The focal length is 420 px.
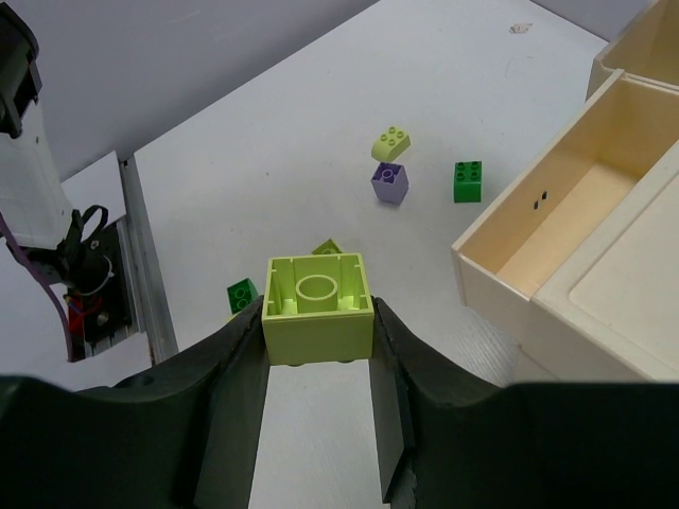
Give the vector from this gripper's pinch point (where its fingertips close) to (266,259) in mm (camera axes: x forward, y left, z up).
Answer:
(410, 92, 19)

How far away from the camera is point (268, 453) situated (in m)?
0.434

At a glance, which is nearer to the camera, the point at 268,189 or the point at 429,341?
the point at 429,341

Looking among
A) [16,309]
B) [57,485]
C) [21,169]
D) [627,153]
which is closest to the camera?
[57,485]

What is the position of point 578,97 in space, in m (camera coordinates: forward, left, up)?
(0.525, -0.305, 0.209)

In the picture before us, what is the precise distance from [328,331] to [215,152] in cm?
65.2

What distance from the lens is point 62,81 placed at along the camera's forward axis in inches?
27.04

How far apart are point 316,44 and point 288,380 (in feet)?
2.027

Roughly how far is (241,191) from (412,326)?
1.137 feet

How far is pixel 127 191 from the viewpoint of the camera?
73.7cm

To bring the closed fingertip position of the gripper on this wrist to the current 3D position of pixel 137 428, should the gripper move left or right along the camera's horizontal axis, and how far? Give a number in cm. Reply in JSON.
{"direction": "left", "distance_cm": 1.7}

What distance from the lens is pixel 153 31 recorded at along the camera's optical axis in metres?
0.690

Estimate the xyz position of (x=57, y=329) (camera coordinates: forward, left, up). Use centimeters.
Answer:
(61.6, 42.3, -10.3)

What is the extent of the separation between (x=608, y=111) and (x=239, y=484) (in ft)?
0.920

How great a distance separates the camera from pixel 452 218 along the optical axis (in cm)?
49.9

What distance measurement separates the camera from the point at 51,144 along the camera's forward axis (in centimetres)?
75.6

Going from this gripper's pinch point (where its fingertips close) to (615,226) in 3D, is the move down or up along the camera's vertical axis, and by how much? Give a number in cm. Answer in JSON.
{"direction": "up", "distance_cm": 3.3}

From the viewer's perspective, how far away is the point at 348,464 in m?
0.404

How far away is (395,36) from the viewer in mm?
705

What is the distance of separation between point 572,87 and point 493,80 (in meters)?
0.103

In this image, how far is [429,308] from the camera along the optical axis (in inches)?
17.90

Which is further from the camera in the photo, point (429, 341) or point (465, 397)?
point (429, 341)

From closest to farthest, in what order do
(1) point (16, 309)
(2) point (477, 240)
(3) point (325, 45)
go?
(2) point (477, 240)
(1) point (16, 309)
(3) point (325, 45)

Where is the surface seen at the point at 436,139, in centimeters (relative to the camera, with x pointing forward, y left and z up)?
(56.6, -13.2, 16.6)

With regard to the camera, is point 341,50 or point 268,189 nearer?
point 268,189

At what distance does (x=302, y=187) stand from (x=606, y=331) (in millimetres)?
480

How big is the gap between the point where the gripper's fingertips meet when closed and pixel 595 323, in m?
0.118
